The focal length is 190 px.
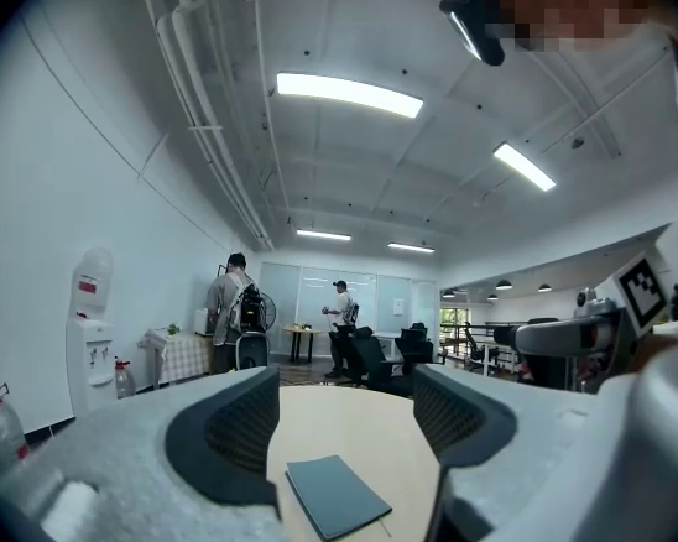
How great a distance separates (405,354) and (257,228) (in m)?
3.501

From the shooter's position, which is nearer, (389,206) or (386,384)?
(386,384)

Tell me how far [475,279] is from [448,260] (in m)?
1.264

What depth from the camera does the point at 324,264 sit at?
5.098 meters

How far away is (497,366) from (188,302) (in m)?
5.796

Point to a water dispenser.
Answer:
[89, 326]

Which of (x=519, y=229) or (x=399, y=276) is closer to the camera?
(x=519, y=229)

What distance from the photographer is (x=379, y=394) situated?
2.806ft

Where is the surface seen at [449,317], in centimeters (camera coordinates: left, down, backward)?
(-350.1, 146.3, -525.2)

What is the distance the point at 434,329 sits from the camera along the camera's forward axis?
16.786ft

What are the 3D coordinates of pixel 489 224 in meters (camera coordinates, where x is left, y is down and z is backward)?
(-3.772, -1.213, -3.858)

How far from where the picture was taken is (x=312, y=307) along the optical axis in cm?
479.1

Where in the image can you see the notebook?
(335, 496)

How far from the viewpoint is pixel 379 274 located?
5.265 m

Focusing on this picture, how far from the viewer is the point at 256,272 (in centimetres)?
469.7

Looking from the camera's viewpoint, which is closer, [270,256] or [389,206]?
[389,206]

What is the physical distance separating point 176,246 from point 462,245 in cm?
623.8

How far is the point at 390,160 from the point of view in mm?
2920

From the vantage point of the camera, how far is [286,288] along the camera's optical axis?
189.09 inches
